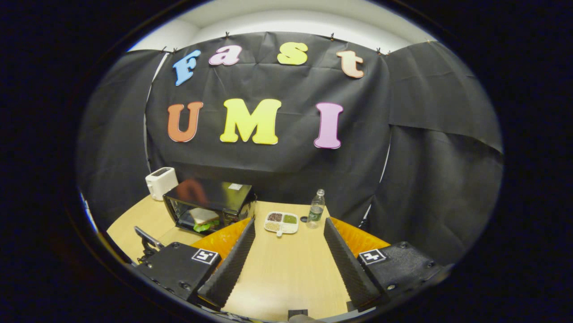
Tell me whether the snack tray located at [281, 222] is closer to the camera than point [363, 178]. yep
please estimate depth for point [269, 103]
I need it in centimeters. 70.1 cm
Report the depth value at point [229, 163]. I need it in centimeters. 76.2 cm
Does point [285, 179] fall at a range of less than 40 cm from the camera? nope
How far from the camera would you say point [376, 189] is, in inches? 31.6 in
